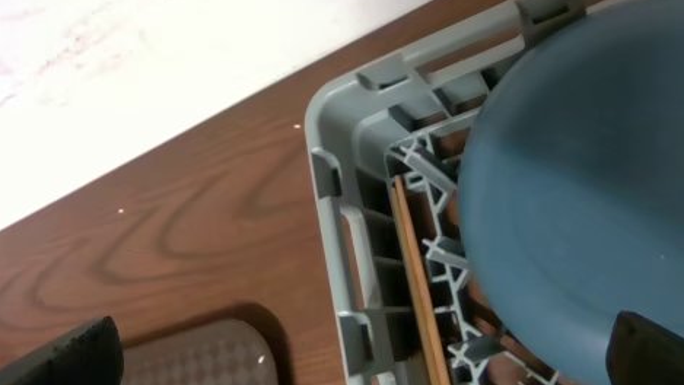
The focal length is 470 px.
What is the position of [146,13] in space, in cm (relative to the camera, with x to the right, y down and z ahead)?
(-13.8, -12.7, 33.9)

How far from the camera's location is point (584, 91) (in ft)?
0.674

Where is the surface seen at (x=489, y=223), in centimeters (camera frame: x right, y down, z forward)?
(7.1, 1.5, 22.4)

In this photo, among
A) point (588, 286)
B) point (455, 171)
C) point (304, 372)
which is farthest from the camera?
point (304, 372)

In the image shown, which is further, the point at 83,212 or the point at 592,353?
the point at 83,212

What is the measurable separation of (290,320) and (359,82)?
0.657 ft

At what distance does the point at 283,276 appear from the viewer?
392 mm

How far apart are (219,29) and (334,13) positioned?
9.1 centimetres

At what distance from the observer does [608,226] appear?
194mm

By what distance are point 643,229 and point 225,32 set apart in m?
0.315

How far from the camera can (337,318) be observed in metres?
0.248

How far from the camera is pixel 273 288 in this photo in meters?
0.394

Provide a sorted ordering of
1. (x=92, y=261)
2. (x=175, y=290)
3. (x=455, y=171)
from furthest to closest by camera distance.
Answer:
(x=92, y=261) → (x=175, y=290) → (x=455, y=171)

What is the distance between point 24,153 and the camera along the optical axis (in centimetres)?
47.2

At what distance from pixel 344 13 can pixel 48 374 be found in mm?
350

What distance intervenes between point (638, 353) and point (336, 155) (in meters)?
0.225

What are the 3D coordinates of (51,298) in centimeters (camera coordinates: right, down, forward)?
(-31.7, 11.6, 53.6)

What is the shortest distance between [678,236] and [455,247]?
14.4 cm

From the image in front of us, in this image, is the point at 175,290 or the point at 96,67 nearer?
the point at 96,67

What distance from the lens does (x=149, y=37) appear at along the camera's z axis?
0.361 m

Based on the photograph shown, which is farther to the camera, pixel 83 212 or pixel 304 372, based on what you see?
pixel 83 212

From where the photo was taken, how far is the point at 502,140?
223 millimetres

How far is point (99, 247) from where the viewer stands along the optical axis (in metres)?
0.515
